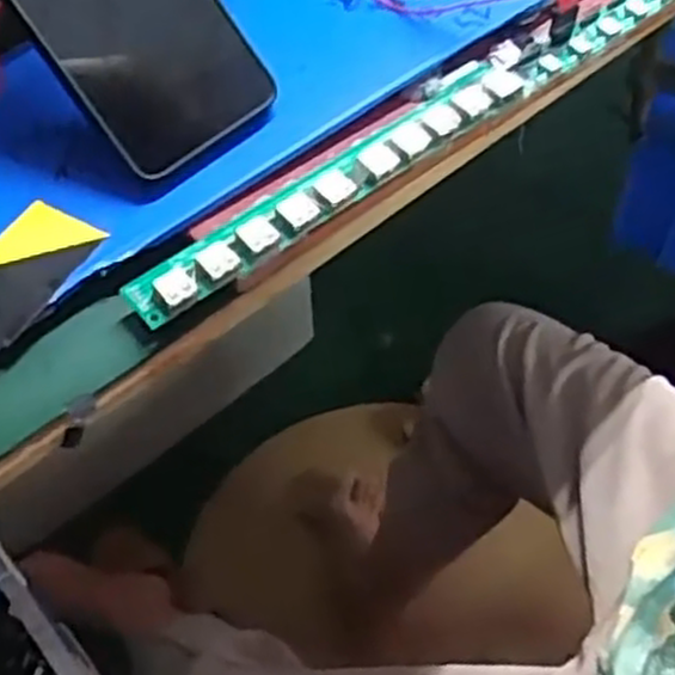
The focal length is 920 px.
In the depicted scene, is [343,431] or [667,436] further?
[343,431]

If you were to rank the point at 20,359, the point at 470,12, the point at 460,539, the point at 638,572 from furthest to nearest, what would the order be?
the point at 460,539 > the point at 638,572 > the point at 470,12 > the point at 20,359

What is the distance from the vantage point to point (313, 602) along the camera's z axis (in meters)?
0.97

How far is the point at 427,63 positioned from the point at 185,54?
110mm

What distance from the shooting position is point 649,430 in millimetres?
625

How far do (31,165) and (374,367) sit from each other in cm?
99.1

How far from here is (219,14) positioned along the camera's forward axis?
0.39 meters

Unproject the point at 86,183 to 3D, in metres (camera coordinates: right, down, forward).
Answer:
(-0.107, -0.066, 0.383)

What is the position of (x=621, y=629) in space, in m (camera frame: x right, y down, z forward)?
(0.154, 0.159, 0.517)

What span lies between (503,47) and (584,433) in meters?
0.31

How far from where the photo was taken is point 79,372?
0.35 m

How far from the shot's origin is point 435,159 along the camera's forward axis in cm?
40.3

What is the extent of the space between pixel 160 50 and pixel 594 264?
112.1 centimetres

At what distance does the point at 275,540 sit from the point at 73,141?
2.361ft

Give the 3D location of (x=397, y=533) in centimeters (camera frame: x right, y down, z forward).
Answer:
(5.8, 19.1, 90.9)

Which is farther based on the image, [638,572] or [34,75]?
[638,572]

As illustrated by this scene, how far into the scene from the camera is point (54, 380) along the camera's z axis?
13.62 inches

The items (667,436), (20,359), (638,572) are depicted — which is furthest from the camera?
(667,436)

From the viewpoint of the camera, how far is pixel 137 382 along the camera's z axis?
34.8cm

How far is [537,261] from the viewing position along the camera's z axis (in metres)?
1.38

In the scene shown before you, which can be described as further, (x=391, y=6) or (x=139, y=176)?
(x=391, y=6)

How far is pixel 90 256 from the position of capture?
1.184 feet

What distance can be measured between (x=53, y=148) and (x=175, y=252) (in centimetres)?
7.9
